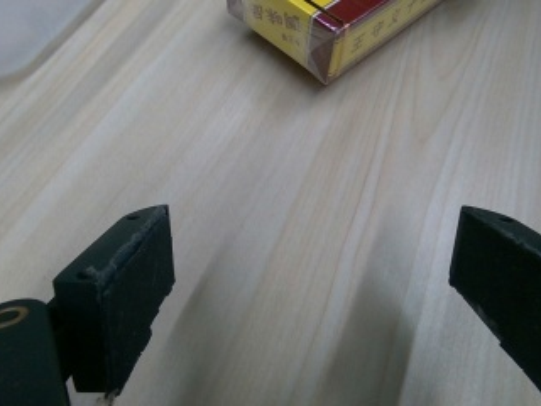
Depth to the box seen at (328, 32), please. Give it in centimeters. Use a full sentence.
The box seen at (328, 32) is at a depth of 12.8 cm.
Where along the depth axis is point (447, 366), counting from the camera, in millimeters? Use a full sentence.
The depth of point (447, 366) is 111 mm.
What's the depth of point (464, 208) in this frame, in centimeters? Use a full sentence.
Relative to the camera, point (464, 208) sits at a depth of 8.8 cm.
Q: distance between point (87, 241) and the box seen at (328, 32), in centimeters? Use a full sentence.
Point (87, 241) and the box seen at (328, 32) sit about 10.9 cm from each other.
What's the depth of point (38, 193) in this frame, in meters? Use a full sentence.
From the lens, point (38, 193) is about 0.131 m away.
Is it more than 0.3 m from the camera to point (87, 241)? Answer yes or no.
No.
